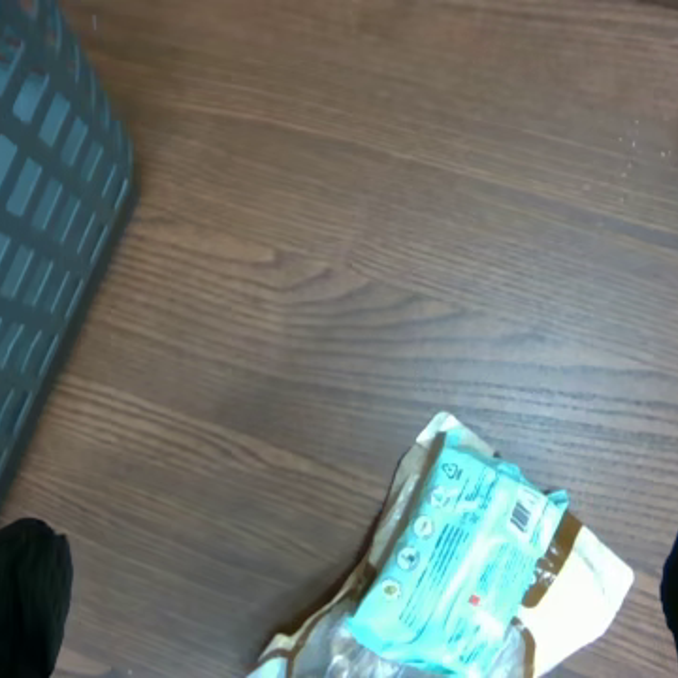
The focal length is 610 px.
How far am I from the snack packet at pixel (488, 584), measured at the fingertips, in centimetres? 26.7 cm away.
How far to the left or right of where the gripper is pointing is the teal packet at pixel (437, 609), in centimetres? Should be 4.5 cm right.
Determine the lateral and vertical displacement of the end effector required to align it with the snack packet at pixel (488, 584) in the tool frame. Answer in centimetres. Move the gripper 7.3 cm right and 19.3 cm down.
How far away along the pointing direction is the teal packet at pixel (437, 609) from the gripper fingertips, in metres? The teal packet at pixel (437, 609): 0.162 m.
